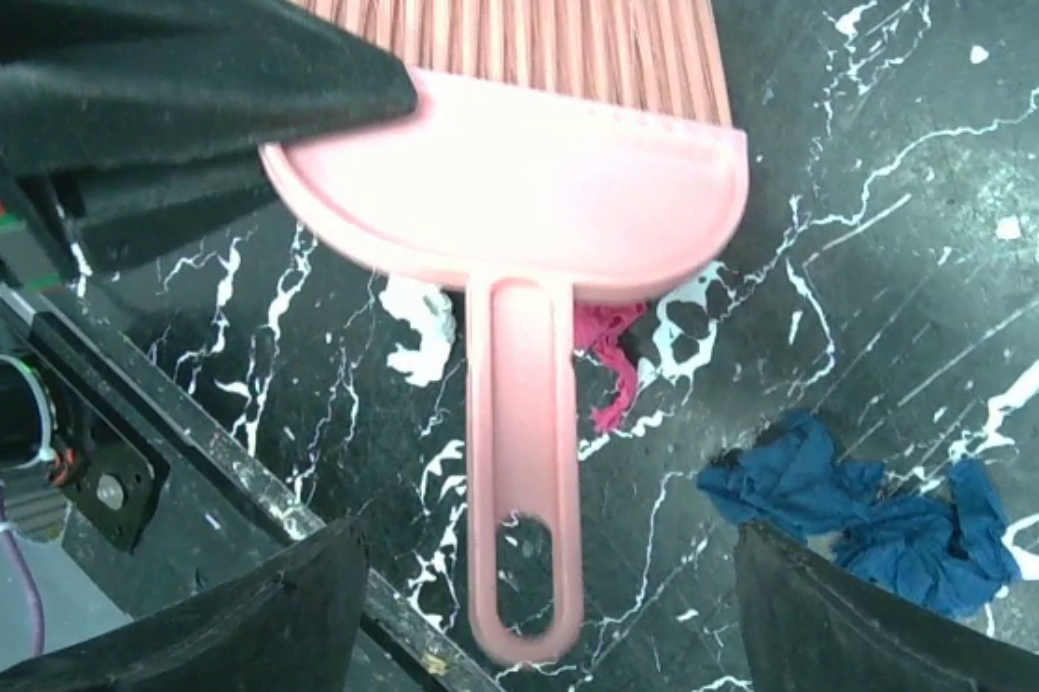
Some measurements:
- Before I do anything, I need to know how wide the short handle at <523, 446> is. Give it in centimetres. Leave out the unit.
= 2.1
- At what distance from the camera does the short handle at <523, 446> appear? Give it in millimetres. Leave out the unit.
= 144
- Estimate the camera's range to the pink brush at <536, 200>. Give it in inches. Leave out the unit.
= 6.4
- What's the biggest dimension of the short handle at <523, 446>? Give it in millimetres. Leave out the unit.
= 77
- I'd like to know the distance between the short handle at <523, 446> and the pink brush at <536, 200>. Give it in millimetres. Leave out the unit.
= 58
